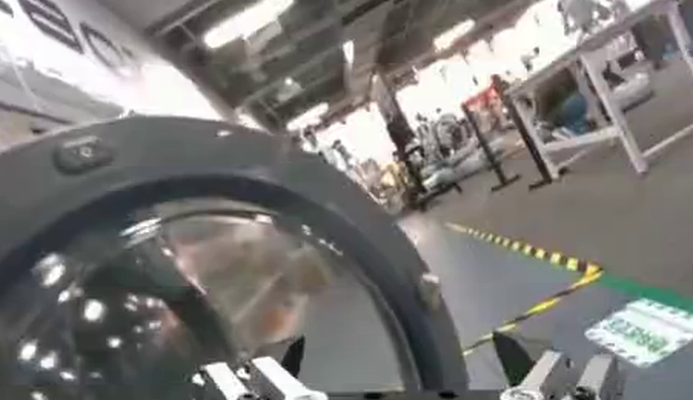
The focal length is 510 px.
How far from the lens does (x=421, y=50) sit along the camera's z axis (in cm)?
683.9

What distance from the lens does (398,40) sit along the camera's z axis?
271.39 inches

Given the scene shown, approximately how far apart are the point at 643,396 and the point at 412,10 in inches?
259.22

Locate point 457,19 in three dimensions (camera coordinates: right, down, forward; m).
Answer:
(1.499, -2.424, 6.850)

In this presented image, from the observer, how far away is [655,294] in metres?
1.497

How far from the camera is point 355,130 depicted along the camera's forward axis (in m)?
6.464

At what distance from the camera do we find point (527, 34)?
670.6 cm

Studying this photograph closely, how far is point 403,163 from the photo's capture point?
20.805 ft

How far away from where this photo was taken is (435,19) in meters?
6.880

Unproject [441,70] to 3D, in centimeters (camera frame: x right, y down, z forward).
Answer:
(124.9, -168.4, 661.5)

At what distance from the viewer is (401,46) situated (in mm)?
6876

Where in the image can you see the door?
(119, 325)
